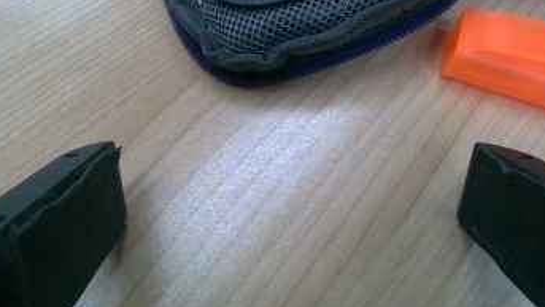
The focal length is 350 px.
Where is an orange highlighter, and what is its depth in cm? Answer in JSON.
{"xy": [529, 61], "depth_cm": 10.1}
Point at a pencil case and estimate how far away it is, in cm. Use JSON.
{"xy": [307, 10], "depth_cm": 10.2}
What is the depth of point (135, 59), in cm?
11.7
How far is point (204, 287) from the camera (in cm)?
9.0
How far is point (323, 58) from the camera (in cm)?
10.3
